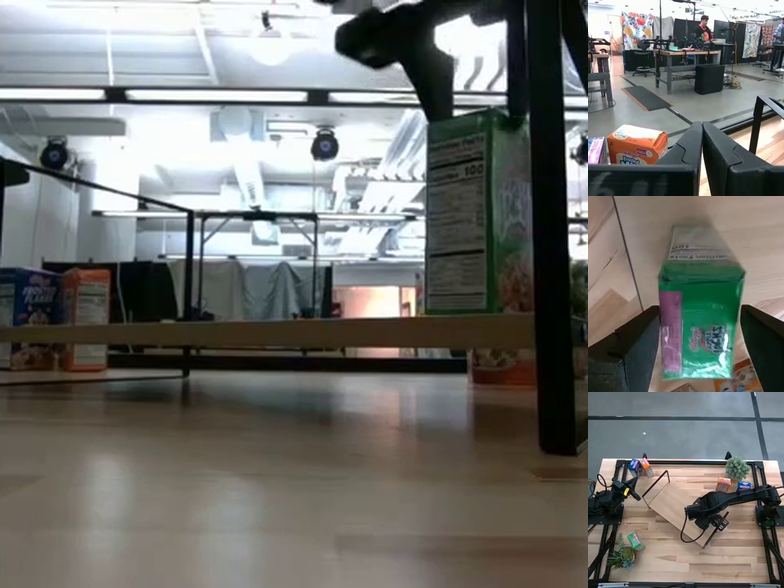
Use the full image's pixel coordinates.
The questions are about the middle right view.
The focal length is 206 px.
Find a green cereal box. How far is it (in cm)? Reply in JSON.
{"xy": [699, 321], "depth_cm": 10.3}
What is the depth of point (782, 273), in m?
0.232
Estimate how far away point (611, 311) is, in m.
0.298
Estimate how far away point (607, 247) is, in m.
0.260
